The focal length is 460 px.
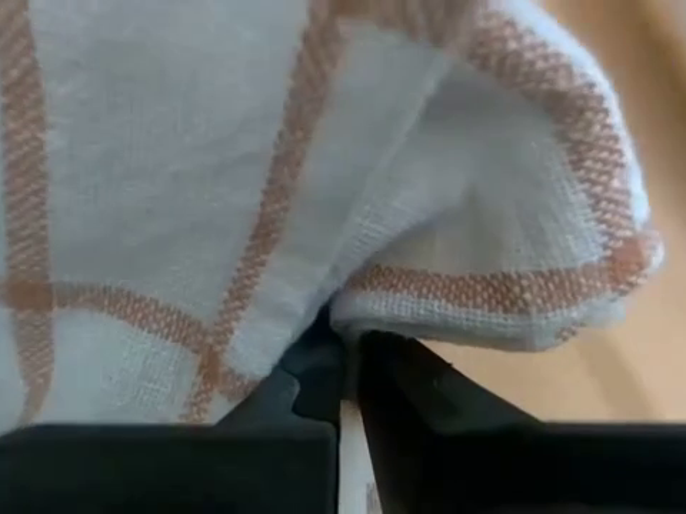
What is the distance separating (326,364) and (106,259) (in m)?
0.043

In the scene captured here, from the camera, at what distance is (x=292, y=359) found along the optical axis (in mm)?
78

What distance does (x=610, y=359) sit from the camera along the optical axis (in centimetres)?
16.5

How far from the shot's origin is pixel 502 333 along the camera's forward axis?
8.3 centimetres

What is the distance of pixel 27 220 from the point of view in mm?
75

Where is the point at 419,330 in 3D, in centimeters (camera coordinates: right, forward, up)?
(1.4, 8.7, -1.4)

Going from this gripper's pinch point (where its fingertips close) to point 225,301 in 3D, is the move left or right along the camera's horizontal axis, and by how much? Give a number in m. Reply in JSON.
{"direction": "left", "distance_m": 0.023}

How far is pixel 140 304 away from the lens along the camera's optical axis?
83 mm

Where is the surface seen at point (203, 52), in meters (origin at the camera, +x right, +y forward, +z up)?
(-0.021, 0.067, 0.030)

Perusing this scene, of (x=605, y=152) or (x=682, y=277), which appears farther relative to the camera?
(x=682, y=277)

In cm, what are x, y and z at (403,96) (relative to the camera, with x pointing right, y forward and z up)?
(0.9, 7.0, 2.4)

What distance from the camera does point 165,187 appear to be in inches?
2.97

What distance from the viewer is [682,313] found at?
165 millimetres

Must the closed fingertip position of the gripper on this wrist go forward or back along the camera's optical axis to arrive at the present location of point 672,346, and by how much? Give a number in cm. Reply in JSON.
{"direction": "forward", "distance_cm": 5.5}

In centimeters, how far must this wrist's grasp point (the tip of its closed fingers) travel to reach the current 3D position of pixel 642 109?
14.4

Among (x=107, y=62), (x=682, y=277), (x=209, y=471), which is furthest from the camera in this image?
(x=682, y=277)

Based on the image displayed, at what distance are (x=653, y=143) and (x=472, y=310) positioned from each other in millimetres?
135

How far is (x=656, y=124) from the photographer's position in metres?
0.174

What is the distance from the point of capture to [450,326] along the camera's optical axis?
0.085m

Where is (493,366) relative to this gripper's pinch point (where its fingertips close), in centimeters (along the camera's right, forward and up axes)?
(5.1, 5.8, -2.0)

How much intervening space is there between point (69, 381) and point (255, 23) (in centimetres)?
7.4

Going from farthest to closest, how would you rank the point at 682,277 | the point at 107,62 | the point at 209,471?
the point at 682,277 → the point at 107,62 → the point at 209,471

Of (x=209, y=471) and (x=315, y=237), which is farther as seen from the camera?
(x=315, y=237)

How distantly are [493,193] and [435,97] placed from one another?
0.061ft

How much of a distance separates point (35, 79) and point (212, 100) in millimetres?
27

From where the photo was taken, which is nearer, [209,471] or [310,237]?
[209,471]

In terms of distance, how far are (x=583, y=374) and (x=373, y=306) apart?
114 mm
